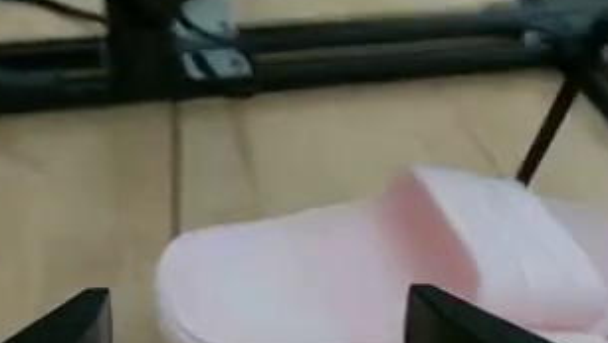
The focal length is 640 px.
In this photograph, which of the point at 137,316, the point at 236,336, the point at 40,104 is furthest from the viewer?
the point at 40,104

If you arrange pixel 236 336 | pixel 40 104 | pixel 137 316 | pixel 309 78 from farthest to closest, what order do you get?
pixel 309 78 > pixel 40 104 > pixel 137 316 > pixel 236 336

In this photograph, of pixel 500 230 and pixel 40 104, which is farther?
pixel 40 104

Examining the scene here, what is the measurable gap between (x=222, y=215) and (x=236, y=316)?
0.148 metres

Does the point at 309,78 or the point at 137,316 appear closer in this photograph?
the point at 137,316

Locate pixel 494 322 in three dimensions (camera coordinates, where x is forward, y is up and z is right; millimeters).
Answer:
(93, -21, 26)

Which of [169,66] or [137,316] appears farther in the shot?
[169,66]

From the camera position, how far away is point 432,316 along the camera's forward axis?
3.80 inches

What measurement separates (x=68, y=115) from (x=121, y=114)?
0.041m

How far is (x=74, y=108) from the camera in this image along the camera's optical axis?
47.8cm

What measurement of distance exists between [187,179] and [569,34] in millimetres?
358

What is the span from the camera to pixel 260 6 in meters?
0.596

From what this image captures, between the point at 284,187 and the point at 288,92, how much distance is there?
109mm

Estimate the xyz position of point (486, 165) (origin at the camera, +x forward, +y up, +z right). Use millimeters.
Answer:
(498, 4, 130)

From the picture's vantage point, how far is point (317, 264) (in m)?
0.314

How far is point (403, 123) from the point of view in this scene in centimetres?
52.0

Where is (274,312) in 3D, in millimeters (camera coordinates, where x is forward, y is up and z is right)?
(289, -64, -14)

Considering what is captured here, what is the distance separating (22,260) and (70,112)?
0.146 m

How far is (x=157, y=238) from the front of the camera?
0.402m

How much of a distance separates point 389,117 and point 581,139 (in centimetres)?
14.7

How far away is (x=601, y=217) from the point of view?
36.2cm

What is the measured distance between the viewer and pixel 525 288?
288mm

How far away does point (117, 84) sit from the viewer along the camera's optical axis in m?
0.481
